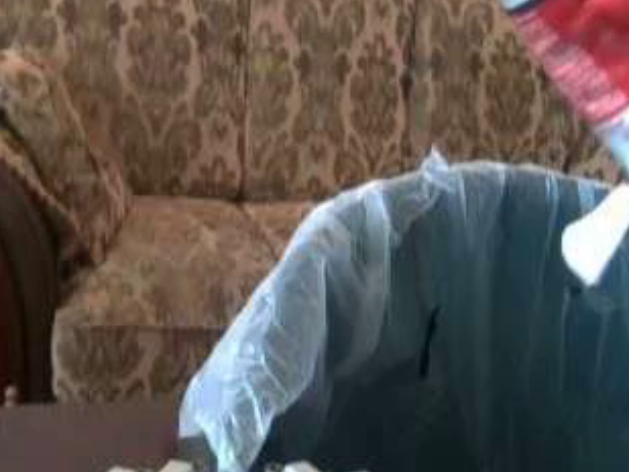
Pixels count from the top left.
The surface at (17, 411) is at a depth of 0.81 metres.
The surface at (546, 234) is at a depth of 0.28 metres.
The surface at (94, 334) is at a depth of 1.22 metres.
